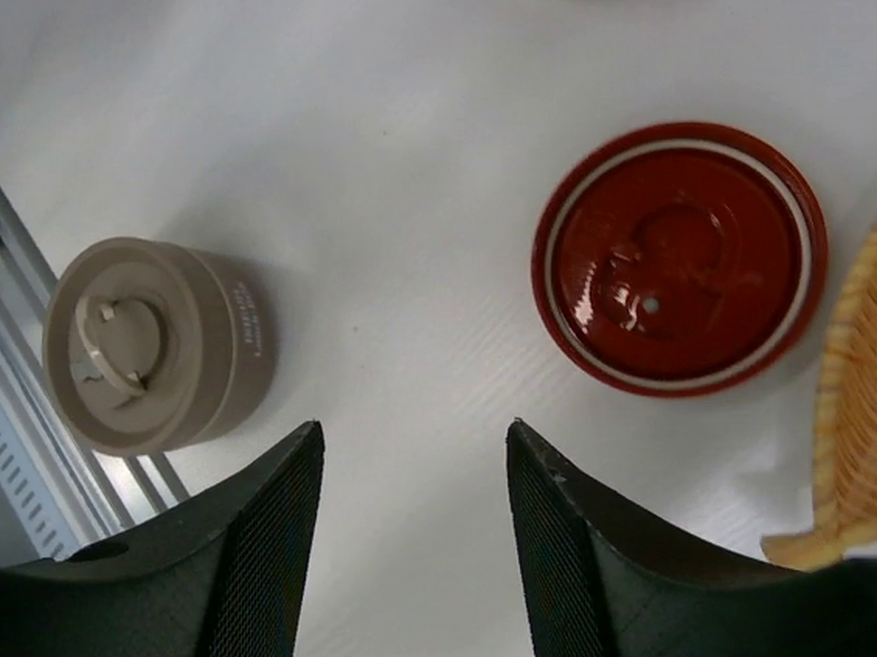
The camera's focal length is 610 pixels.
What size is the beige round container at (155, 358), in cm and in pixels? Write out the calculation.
Real size ≈ 12.2 cm
Opposite edges: (44, 358), (261, 326)
Apparent size = √((261 - 44)² + (358 - 326)²) = 219 px
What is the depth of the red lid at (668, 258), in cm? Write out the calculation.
Real size ≈ 11.8 cm
Opposite edges: (535, 247), (824, 271)
Apparent size = √((824 - 535)² + (271 - 247)²) = 290 px
Distance = focal length × real size / apparent size = 610 × 11.8 / 290 = 24.8 cm
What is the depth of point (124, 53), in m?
0.40
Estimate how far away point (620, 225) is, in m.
0.27
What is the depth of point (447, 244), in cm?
31.1
